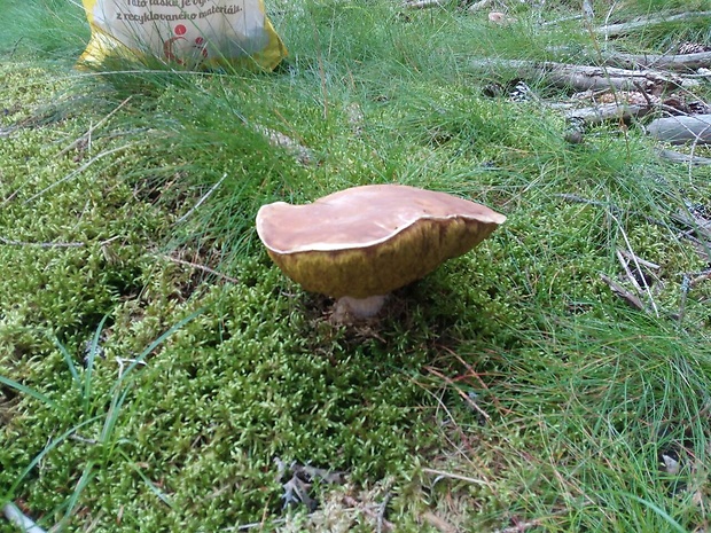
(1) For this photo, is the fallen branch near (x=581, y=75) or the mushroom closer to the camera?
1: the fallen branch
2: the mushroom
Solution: 2
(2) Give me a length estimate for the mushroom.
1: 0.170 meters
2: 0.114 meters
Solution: 1
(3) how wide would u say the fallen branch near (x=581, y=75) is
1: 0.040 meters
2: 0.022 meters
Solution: 1
